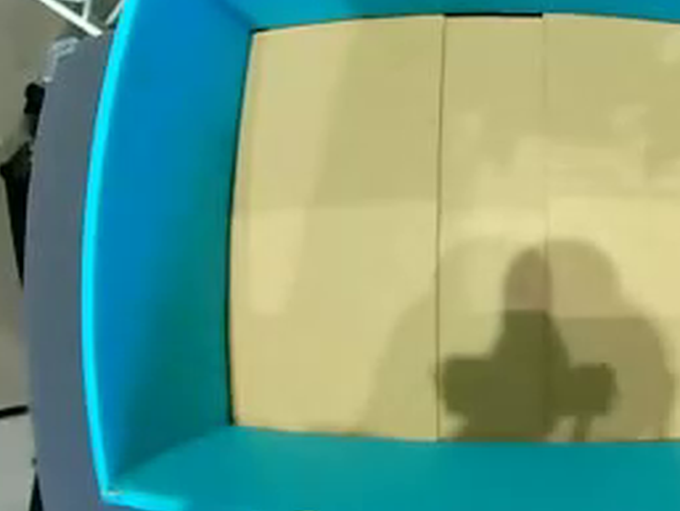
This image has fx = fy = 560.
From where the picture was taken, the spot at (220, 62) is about 36.5 cm away.
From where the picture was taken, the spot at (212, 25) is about 35.0 cm away.
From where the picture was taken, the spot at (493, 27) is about 34.4 cm away.
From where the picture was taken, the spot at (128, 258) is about 28.5 cm away.
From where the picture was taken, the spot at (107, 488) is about 24.5 cm away.
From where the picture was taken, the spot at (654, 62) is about 30.7 cm away.
